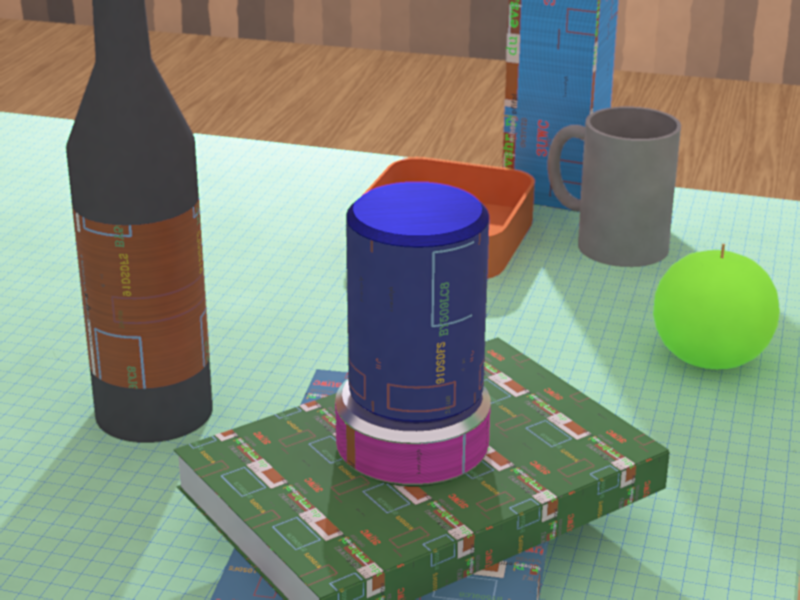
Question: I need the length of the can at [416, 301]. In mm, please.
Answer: It measures roughly 127 millimetres.

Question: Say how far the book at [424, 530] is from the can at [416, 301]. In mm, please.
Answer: Around 118 millimetres.

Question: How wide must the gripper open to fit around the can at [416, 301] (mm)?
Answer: Just about 72 millimetres.

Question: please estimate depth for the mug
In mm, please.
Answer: Looks like 1115 millimetres.

